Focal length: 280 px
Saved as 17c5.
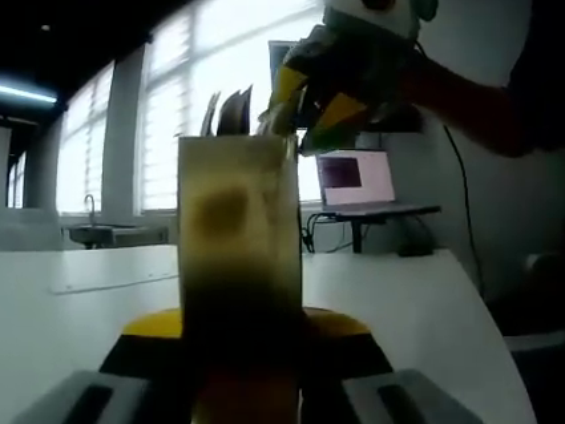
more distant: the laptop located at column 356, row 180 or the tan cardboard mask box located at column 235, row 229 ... the laptop
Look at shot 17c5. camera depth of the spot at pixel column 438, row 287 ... 38 centimeters
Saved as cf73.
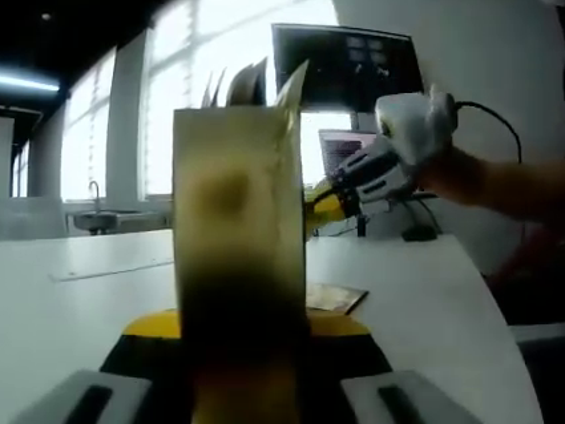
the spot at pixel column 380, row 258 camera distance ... 54 centimeters
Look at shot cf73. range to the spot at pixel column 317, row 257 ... 61 centimeters
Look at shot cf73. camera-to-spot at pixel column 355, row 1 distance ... 121 centimeters
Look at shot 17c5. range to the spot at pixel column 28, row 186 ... 422 centimeters
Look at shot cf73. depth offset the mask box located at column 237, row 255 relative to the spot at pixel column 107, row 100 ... -247 centimeters
